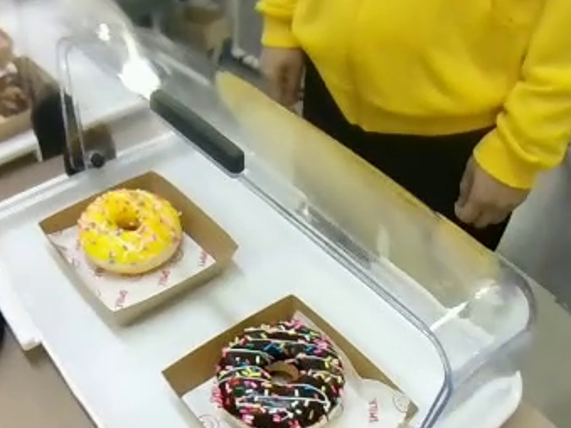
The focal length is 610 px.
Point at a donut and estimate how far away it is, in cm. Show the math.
Position in the image: (282, 376)
Edges: (218, 379), (344, 379)
Apparent size = 344 - 218 = 126 px
Actual size ≈ 9.3 cm
Distance from the camera = focal length × actual size / apparent size = 610 × 9.3 / 126 = 45.0 cm
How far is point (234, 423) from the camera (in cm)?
43.6
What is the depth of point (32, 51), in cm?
60.1
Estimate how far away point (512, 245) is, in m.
1.70
